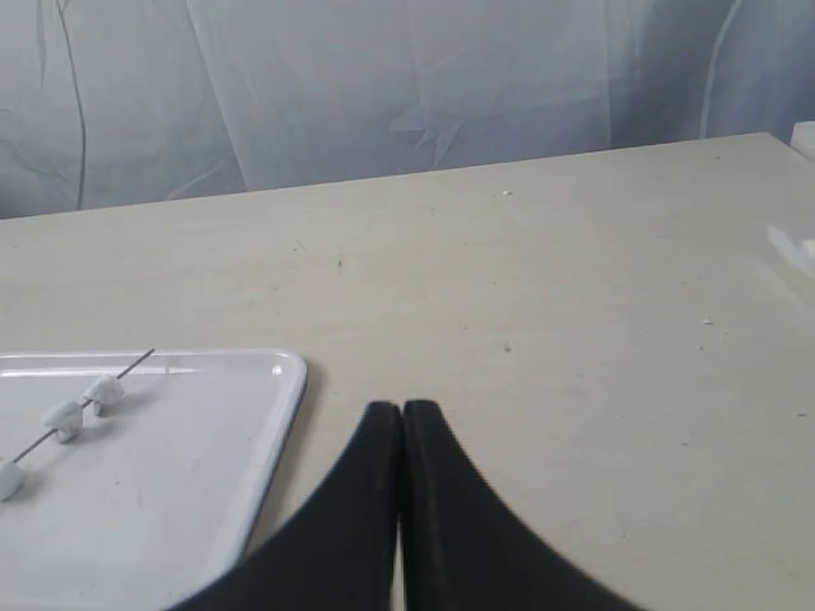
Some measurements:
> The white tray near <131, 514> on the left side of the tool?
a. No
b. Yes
b
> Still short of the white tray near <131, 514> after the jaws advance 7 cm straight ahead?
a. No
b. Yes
b
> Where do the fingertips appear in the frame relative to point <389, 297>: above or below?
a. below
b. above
a
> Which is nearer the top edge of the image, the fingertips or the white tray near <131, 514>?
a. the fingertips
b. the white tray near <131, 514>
a
